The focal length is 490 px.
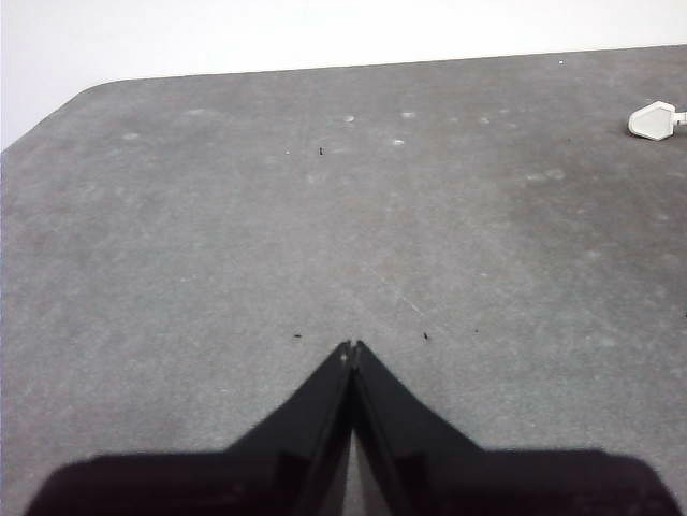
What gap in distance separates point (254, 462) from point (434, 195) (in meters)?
0.35

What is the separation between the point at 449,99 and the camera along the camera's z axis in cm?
56.1

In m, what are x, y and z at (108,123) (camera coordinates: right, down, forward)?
(-0.283, -0.158, 0.571)

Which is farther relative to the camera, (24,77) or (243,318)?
(24,77)

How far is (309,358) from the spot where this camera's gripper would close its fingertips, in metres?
0.13

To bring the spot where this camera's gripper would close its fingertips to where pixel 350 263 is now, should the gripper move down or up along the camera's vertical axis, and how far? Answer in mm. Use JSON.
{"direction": "up", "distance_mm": 23}

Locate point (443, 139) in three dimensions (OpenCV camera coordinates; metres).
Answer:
(0.090, -0.116, 0.476)

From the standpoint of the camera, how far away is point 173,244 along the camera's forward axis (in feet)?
1.17

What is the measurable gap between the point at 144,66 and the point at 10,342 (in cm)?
53.8

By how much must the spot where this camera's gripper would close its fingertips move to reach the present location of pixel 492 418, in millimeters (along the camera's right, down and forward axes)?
(64, 46, 90)

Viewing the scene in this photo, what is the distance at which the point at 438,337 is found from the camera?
0.27 meters

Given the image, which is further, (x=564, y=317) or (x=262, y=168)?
(x=262, y=168)

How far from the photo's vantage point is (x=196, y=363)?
0.856 feet

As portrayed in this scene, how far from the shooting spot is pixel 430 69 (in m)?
0.66

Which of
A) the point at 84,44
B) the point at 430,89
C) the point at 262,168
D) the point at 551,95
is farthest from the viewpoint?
the point at 84,44

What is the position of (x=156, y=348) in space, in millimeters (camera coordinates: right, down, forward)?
(-109, 50, 272)

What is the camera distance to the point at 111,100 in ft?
2.10

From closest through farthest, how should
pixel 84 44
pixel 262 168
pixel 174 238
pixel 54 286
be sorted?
pixel 54 286, pixel 174 238, pixel 262 168, pixel 84 44

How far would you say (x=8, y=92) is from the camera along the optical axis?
28.16 inches

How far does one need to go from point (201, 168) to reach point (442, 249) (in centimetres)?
25.3

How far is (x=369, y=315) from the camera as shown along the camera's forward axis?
0.926ft

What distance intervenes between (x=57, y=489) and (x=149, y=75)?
30.04 inches

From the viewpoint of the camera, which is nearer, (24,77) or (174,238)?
(174,238)

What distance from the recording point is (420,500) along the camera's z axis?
0.183 feet

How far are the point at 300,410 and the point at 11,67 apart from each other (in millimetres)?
827

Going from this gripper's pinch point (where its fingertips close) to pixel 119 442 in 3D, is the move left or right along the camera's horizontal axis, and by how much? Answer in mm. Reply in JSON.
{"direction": "left", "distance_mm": 107}

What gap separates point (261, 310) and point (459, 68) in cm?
50.0
